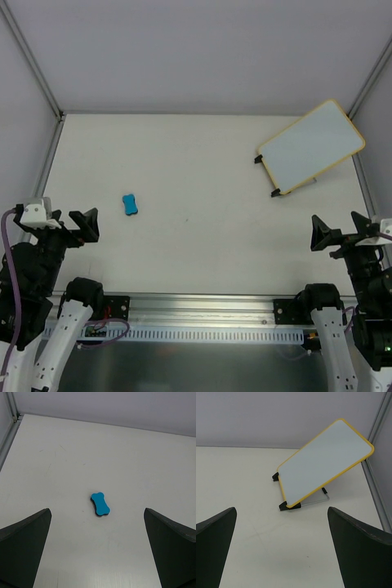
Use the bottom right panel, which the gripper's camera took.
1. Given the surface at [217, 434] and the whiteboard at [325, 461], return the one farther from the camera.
the surface at [217, 434]
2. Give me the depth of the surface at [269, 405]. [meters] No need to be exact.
~0.67 m
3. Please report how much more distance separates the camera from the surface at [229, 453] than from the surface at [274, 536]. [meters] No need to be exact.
~0.29 m
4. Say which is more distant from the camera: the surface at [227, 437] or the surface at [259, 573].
the surface at [227, 437]
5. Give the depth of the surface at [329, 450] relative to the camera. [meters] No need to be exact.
~0.50 m
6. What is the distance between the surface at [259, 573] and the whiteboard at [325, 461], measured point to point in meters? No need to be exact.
~0.36 m
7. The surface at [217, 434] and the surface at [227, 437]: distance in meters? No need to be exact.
~0.05 m
